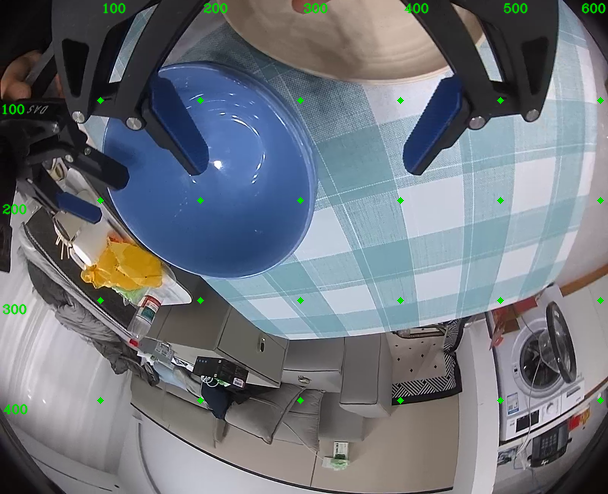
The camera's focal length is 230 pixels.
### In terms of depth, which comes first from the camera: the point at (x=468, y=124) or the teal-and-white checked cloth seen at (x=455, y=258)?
the point at (x=468, y=124)

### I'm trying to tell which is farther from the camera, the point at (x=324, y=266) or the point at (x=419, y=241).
the point at (x=324, y=266)

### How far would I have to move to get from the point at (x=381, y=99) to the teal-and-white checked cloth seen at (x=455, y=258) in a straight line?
233 millimetres

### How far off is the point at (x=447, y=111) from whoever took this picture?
62 millimetres

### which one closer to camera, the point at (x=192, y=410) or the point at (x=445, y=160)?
the point at (x=445, y=160)

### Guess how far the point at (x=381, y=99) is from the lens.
167 millimetres

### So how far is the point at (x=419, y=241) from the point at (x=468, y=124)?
227 millimetres

